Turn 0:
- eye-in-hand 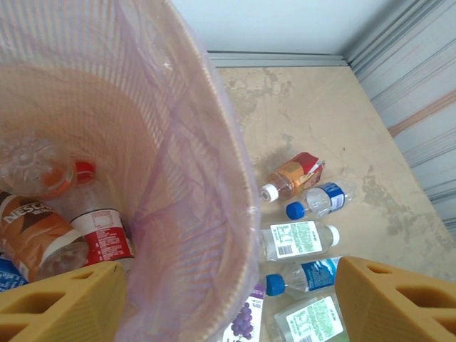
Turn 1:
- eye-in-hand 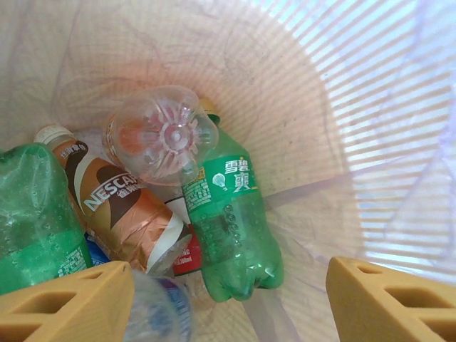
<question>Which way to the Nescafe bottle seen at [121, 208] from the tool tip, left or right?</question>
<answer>left</answer>
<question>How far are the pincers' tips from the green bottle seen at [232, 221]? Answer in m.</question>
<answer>0.104 meters</answer>
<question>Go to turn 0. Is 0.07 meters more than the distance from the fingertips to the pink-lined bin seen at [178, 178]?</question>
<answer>no</answer>
